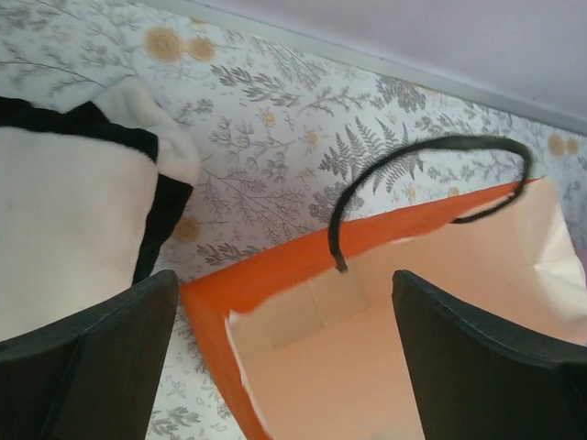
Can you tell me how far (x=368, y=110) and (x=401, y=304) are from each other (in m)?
0.418

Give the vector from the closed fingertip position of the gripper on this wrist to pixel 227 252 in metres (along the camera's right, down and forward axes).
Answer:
(-0.069, 0.015, 0.283)

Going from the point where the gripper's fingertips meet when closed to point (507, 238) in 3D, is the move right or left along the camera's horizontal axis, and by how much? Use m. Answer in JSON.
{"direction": "right", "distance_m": 0.140}

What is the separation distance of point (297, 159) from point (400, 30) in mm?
192

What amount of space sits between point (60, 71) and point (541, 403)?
46.0 cm

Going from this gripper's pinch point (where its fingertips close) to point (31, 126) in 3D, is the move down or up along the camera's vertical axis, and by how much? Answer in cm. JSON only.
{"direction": "up", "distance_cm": 8.3}

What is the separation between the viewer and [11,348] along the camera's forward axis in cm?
7.5

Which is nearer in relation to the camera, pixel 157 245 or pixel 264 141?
pixel 157 245

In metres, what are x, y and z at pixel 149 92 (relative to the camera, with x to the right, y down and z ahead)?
(-0.153, -0.136, 0.419)

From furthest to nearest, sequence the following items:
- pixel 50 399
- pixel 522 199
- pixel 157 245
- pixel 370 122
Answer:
pixel 370 122, pixel 157 245, pixel 522 199, pixel 50 399

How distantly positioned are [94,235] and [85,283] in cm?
3.3

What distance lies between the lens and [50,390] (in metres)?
0.070

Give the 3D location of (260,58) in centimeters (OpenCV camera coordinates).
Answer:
(-4.0, -19.1, 46.7)

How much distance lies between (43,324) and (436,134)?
50.8cm

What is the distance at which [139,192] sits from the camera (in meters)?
0.303

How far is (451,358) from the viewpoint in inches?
3.78

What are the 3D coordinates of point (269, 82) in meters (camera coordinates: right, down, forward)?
(-0.029, -0.164, 0.468)

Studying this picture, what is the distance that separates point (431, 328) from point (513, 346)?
0.035m

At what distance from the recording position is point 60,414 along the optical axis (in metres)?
0.073

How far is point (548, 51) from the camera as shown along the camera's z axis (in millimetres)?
486

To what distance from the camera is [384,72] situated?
0.527m

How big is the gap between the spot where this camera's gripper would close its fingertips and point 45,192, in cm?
18.0

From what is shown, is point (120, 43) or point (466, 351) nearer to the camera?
point (466, 351)

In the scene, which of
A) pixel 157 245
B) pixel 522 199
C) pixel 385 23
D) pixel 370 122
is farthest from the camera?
pixel 370 122

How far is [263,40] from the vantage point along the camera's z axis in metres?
0.470

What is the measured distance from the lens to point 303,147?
0.476 m

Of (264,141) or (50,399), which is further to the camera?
(264,141)
